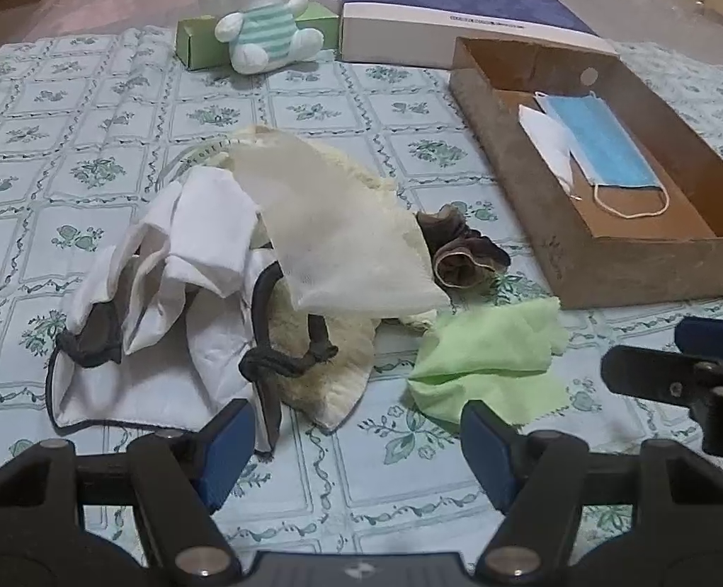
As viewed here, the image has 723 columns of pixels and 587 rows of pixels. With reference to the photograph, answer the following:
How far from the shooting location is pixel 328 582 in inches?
2.26

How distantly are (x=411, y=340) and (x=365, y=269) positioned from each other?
3.17 inches

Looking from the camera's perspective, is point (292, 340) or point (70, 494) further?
point (292, 340)

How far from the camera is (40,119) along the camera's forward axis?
0.451 m

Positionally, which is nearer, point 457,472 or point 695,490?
point 695,490

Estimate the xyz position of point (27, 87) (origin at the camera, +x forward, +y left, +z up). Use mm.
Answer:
(495, 392, 240)

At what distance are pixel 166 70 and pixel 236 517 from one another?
50.4cm

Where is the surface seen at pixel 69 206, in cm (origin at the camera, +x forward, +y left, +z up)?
(36.2, 22.7, 6.7)

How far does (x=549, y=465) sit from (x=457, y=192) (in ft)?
1.163

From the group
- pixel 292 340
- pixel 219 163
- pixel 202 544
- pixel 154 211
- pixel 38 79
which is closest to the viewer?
pixel 202 544

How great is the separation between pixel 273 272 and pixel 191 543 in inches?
7.68

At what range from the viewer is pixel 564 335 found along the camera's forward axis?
1.067ft

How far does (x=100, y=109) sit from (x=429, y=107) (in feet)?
1.116

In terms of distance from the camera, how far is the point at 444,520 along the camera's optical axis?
9.40 inches

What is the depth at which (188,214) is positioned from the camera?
247 millimetres

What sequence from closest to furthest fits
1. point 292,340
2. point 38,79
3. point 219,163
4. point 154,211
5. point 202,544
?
point 202,544
point 154,211
point 292,340
point 219,163
point 38,79

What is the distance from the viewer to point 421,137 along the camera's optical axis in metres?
0.477

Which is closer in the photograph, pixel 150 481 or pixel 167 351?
pixel 150 481

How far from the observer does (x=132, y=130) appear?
1.454 feet

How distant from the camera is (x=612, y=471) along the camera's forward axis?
86 millimetres

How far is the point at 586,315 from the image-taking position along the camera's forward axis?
1.115ft

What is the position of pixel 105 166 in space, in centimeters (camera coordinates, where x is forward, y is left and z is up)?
(40.1, 21.6, 10.7)

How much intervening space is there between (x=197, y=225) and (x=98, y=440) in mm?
123
